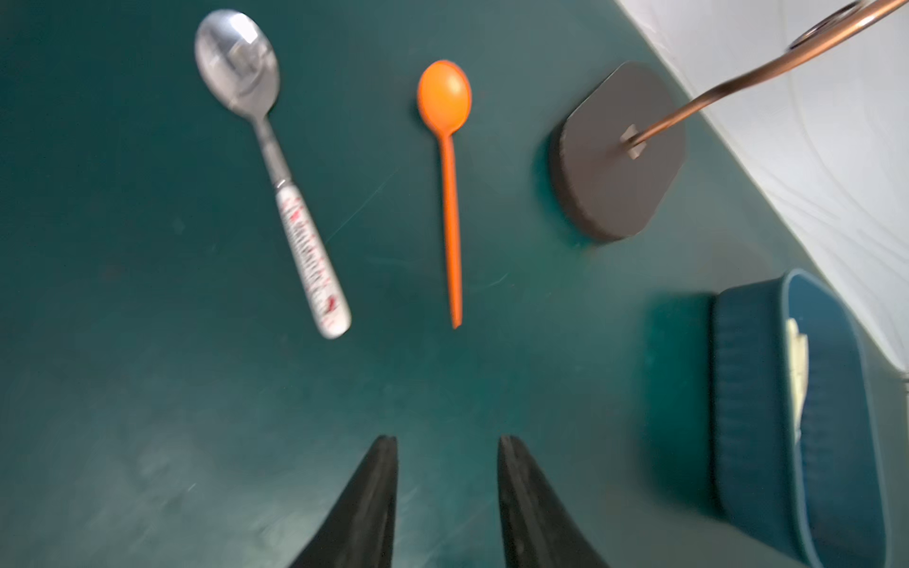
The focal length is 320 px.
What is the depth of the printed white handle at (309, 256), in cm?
16.6
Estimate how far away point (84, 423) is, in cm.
13.4
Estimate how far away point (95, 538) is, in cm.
13.0
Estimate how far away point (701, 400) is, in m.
0.307
